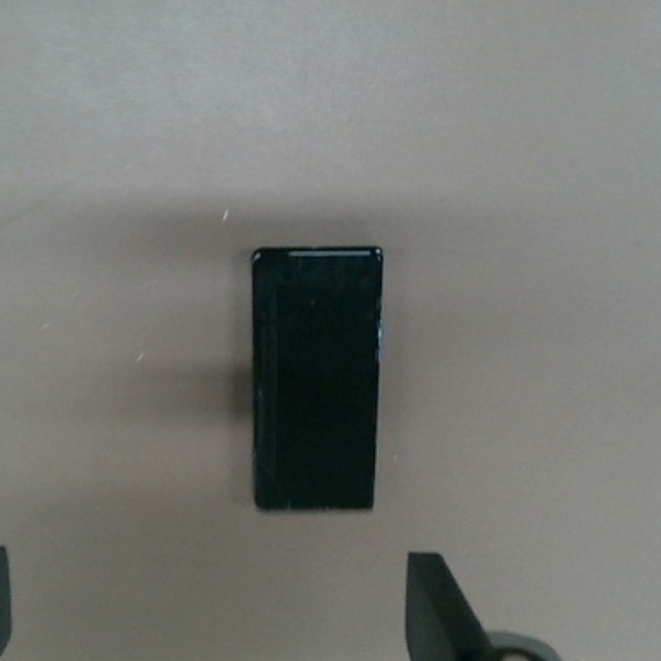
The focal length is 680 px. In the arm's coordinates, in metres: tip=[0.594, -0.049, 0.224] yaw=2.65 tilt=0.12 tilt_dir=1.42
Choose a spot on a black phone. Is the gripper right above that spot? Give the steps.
Black phone: at (318, 293)
Going straight down, the gripper lands at: (219, 335)
Error right in the picture ≈ 0.055 m
Error up in the picture ≈ 0.025 m
Picture right, in the arm's axes = (cos(yaw), sin(yaw)) = (cos(2.65), sin(2.65)) = (-0.882, 0.472)
Picture up, in the arm's axes = (-sin(yaw), cos(yaw)) = (-0.472, -0.882)
Move = error right · picture right + error up · picture up = 0.055 · (-0.882, 0.472) + 0.025 · (-0.472, -0.882) = (-0.060, 0.004) m
Goal = tip + move = (0.594, -0.049) + (-0.060, 0.004) = (0.534, -0.045) m
Length of the move = √((-0.060)² + 0.004²) = 0.060 m
Lined up (within 0.02 m)? 0.060 ≥ 0.02, so no
